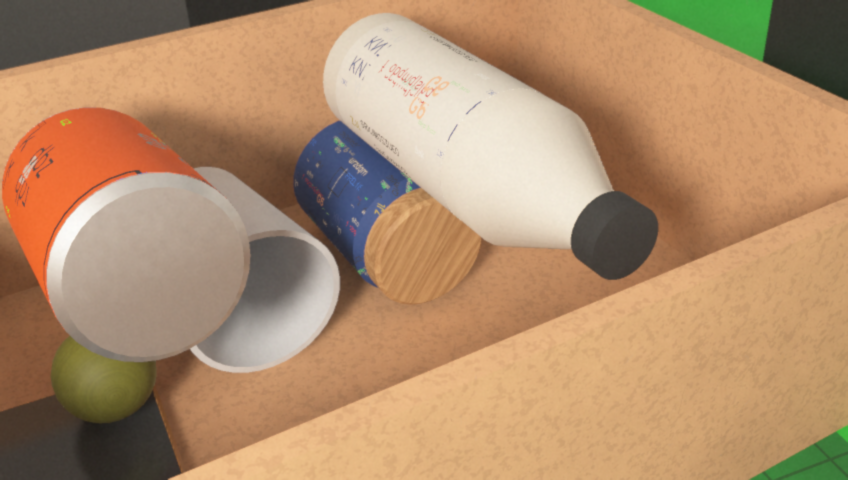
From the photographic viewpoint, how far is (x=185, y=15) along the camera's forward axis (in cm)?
328.5

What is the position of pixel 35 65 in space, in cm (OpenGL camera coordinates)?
(-18.7, 8.4, -45.6)

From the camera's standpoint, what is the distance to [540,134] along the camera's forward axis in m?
0.361

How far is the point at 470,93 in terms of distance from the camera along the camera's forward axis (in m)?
0.386

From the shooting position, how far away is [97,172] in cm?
33.8

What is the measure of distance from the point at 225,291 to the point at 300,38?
0.201 meters

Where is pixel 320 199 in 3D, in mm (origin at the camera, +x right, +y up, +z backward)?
(-53, 21, -487)

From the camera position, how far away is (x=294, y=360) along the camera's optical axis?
45.0 cm

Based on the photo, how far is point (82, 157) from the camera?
1.165 feet

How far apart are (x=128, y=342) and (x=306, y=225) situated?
209 mm

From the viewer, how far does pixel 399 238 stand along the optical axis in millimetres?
446

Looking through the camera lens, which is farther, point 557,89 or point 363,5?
point 557,89

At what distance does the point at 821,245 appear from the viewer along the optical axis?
12.81 inches

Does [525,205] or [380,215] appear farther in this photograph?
[380,215]

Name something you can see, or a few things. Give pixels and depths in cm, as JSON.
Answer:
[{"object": "can", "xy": [123, 235], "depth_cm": 33.1}, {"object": "ball", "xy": [99, 383], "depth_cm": 38.3}]

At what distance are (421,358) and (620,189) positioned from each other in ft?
0.558

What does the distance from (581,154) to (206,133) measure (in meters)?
0.236

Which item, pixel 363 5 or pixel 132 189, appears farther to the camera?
pixel 363 5
